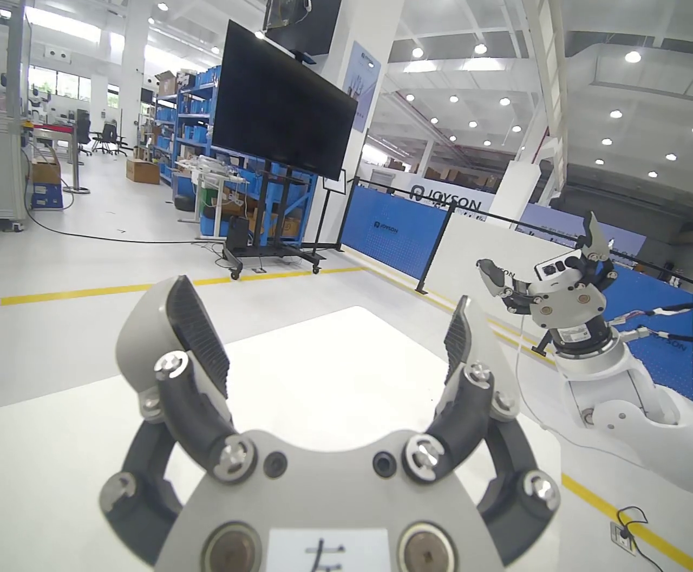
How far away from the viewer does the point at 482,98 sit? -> Close to 5.04 metres.
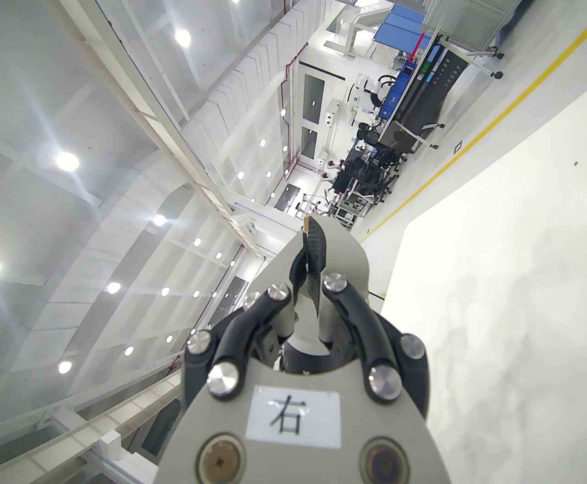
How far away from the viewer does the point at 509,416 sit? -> Close to 0.19 metres.
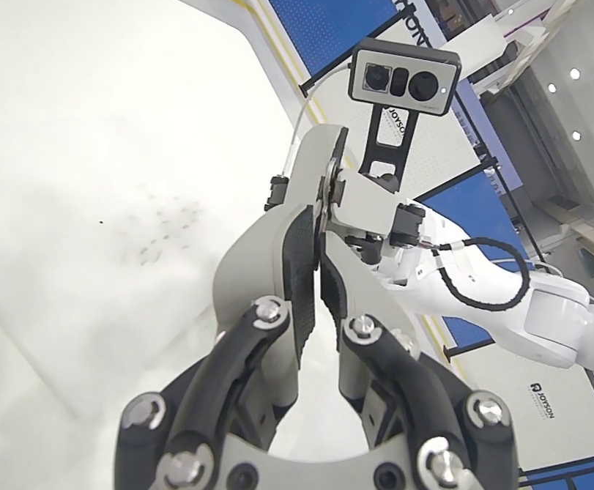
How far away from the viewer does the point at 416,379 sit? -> Close to 0.07 metres.
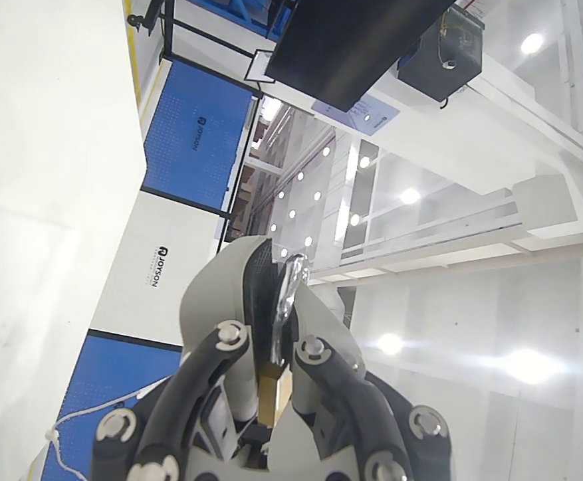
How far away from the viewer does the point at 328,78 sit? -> Close to 2.67 metres.
